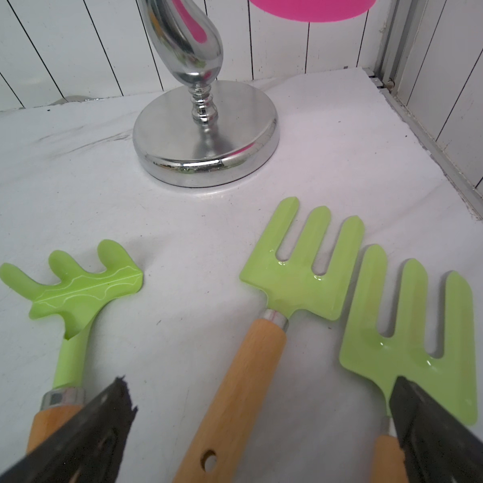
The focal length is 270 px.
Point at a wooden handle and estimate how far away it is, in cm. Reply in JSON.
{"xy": [224, 430], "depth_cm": 11.9}
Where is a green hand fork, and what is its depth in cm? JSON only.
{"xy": [294, 289], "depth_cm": 18.0}
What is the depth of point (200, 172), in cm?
24.4
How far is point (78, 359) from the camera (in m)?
0.153
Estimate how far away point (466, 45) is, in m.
0.278
